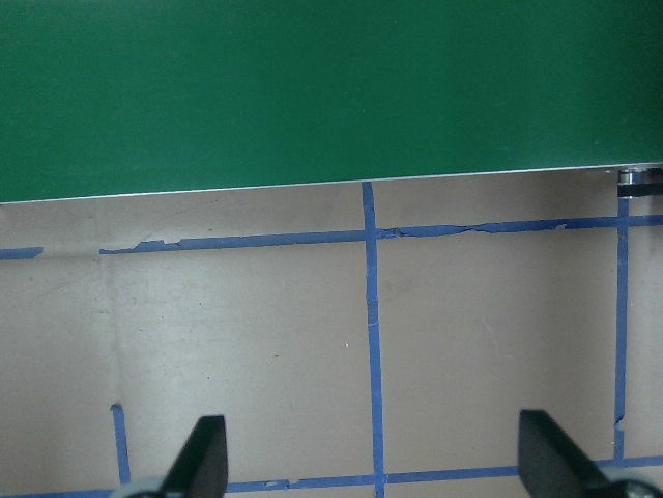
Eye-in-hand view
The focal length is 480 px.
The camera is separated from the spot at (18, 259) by 437 mm.
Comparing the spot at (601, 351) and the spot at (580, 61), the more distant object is the spot at (601, 351).
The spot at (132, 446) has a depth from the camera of 457 mm.
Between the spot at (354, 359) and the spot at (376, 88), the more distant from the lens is the spot at (354, 359).
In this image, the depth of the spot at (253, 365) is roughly 452 mm.
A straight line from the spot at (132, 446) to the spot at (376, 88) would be 395 mm long.
